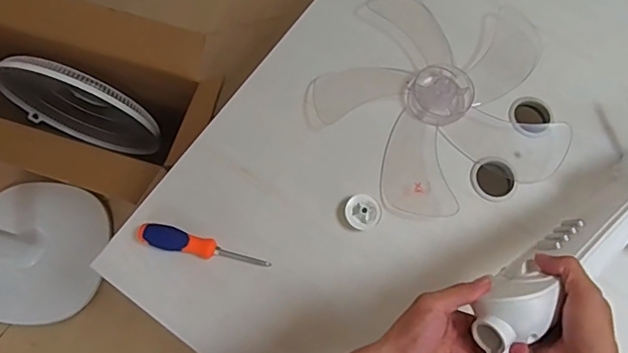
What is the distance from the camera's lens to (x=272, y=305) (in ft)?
2.25

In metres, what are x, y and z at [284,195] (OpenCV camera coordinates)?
(-0.043, 0.027, 0.729)

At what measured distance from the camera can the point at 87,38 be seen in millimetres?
1217

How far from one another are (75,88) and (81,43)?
0.17 m

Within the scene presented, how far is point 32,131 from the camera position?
4.779 ft

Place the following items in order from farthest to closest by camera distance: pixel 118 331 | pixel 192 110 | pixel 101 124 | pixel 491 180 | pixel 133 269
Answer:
pixel 101 124
pixel 118 331
pixel 192 110
pixel 491 180
pixel 133 269

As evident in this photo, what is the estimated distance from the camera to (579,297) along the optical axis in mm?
433

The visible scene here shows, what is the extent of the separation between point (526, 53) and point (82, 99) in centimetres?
116.9

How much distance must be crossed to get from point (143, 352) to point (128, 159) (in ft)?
2.21

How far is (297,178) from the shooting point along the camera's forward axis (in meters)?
0.73

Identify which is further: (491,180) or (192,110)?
(192,110)

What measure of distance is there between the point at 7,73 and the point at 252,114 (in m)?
0.84

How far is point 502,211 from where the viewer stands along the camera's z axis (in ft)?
2.39

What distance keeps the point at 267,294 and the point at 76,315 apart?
35.32 inches

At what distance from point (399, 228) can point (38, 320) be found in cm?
113.7

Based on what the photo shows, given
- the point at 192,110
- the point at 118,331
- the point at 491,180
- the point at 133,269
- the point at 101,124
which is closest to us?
the point at 133,269

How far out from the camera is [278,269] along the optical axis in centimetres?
69.3

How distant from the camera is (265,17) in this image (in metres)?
1.88

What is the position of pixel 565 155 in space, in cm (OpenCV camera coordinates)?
(36.8, -3.1, 73.1)

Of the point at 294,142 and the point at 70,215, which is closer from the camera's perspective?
the point at 294,142

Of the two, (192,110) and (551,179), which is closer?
(551,179)

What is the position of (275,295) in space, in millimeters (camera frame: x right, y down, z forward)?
(-52, 161, 687)

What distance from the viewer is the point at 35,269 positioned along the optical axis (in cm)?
135.6
